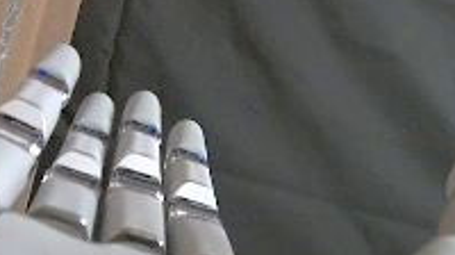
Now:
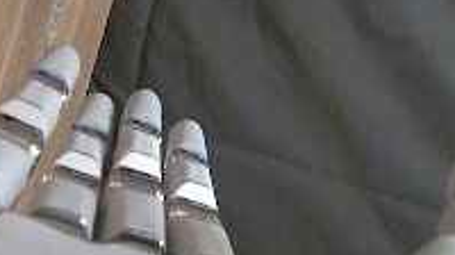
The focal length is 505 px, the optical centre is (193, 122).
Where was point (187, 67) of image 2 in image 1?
[158, 86]
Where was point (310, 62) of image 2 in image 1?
[286, 78]
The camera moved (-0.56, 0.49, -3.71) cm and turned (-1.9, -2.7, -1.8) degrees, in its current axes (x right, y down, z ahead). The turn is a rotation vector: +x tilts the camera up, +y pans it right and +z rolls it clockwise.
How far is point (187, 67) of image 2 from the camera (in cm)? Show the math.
Same point in image 1: (158, 86)
Lens distortion: small
Without the rotation = (158, 86) rotated by (1.9, 2.7, 1.8) degrees = (183, 69)
Shift in x = 183 - 187 = -4 px, too small to triangulate
Depth by eye ≈ 67.7 cm
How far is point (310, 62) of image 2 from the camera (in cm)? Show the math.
Same point in image 1: (286, 78)
Lens distortion: small
Without the rotation = (286, 78) rotated by (1.9, 2.7, 1.8) degrees = (313, 64)
Shift in x = 313 - 310 = 3 px, too small to triangulate
Depth by eye ≈ 69.1 cm
